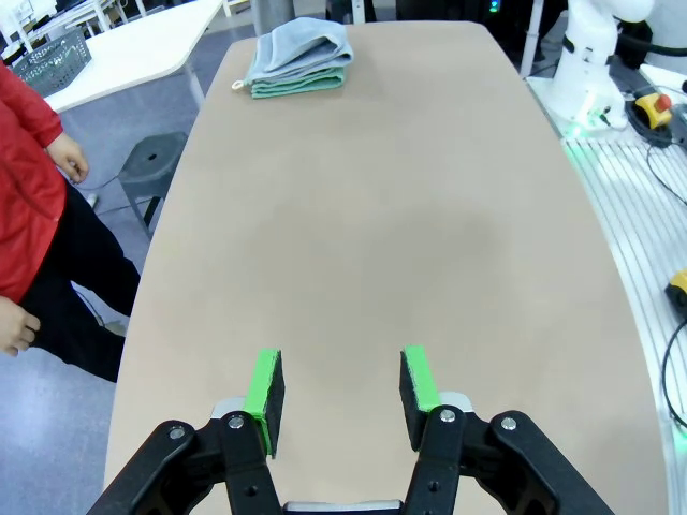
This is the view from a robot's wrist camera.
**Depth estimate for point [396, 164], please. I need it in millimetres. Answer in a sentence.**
The distance from the camera to point [396, 164] is 514 millimetres.

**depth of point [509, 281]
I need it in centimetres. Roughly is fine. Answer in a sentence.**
Point [509, 281] appears at a camera distance of 40 centimetres.

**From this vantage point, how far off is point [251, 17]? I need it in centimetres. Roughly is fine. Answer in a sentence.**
Along the camera's viewing axis, point [251, 17] is 303 centimetres out.

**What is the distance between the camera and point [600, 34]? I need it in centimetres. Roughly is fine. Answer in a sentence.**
Point [600, 34] appears at a camera distance of 55 centimetres.

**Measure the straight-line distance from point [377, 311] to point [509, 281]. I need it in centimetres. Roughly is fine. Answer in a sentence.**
A straight line from point [377, 311] to point [509, 281] would be 15 centimetres long.

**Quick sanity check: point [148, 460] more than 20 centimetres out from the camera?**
No.

